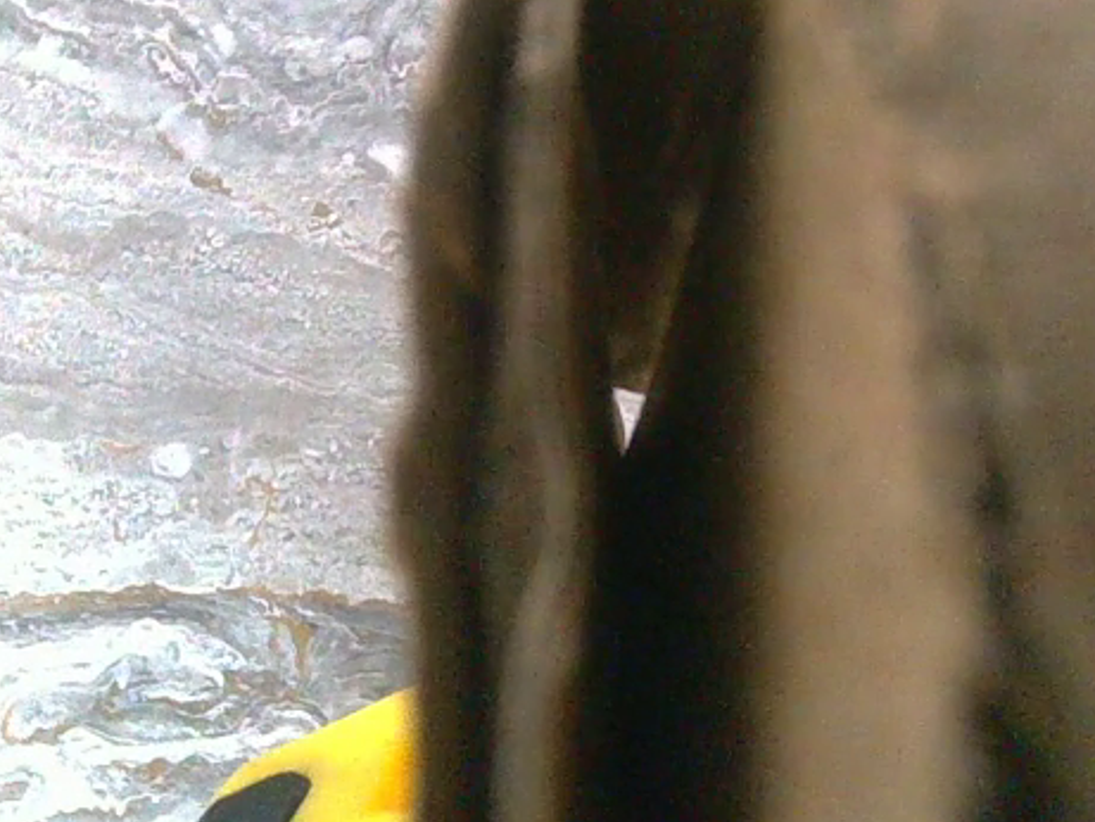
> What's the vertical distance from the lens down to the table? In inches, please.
11.6
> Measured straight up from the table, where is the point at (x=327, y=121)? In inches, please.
0.0
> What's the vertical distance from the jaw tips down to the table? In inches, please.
8.2
